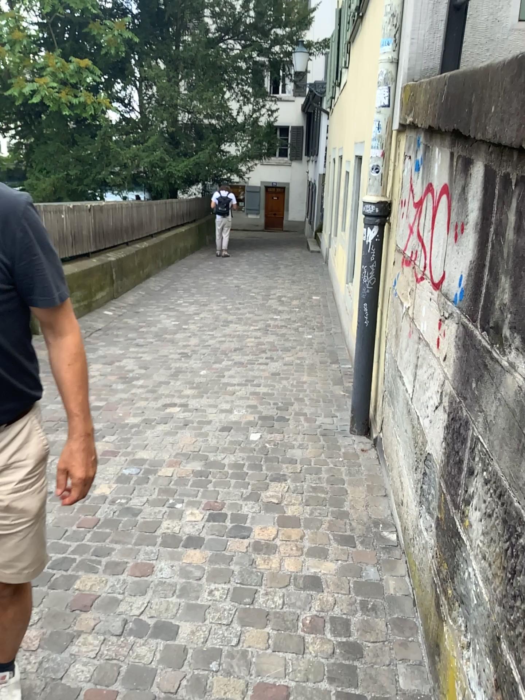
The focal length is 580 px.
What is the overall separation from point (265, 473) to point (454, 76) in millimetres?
2056

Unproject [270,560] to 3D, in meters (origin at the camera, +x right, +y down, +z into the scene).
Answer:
(0.04, 0.85, 2.26)

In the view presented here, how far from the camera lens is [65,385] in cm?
134

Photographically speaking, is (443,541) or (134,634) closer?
(443,541)

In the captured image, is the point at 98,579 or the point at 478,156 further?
the point at 98,579

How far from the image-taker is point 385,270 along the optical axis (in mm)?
3002

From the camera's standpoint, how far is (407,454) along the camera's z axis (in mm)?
2402

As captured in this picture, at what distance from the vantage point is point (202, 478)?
2.92 metres

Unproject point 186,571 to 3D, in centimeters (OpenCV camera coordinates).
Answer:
(-28, 86, 219)

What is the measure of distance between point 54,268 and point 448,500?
116cm

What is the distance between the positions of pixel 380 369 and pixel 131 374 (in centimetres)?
211

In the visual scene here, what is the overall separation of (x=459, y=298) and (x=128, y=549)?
1.62 meters

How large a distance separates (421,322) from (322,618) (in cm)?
105

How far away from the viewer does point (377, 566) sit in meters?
2.25

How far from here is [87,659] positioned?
1771 millimetres

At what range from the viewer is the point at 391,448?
2719mm

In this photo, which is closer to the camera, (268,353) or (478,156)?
(478,156)

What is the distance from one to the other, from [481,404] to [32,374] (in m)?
1.00

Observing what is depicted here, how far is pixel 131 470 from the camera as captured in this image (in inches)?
118

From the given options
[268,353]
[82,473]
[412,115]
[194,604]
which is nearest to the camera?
[82,473]

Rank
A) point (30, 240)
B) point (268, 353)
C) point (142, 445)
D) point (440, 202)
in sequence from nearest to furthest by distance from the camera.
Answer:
point (30, 240) → point (440, 202) → point (142, 445) → point (268, 353)

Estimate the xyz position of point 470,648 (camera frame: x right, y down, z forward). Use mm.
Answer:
(445, 651, 1239)

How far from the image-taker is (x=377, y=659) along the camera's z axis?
5.85 ft
